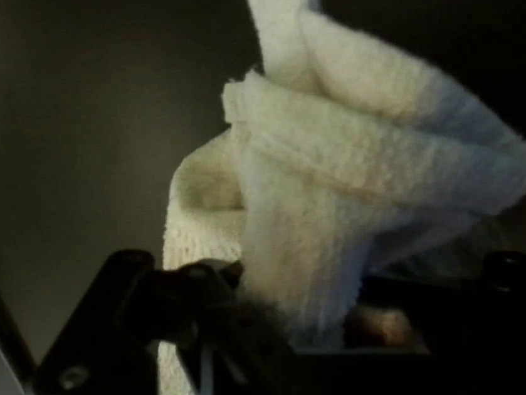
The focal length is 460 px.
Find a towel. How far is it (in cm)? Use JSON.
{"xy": [364, 159], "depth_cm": 10.9}
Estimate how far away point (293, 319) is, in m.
0.12
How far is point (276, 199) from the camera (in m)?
0.12
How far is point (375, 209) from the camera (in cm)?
11.3
